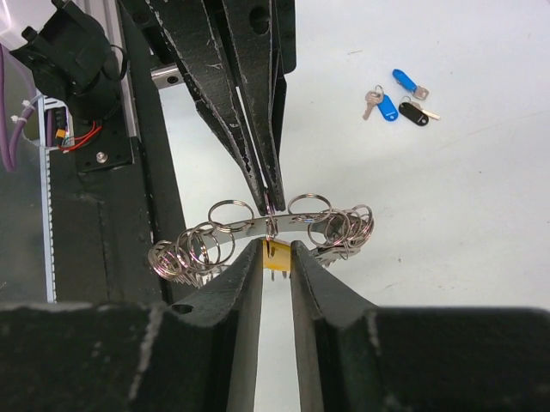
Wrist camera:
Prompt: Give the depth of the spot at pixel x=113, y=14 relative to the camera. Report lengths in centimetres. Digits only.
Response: 54.3

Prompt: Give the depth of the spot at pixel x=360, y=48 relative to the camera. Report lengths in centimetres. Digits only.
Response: 53.7

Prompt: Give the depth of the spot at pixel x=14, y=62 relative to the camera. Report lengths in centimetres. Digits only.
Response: 50.0

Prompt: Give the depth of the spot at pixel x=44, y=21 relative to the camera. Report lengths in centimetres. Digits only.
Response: 33.2

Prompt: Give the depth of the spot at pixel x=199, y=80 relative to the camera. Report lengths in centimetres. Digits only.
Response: 14.0

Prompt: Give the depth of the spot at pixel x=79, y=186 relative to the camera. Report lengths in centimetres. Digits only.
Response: 43.2

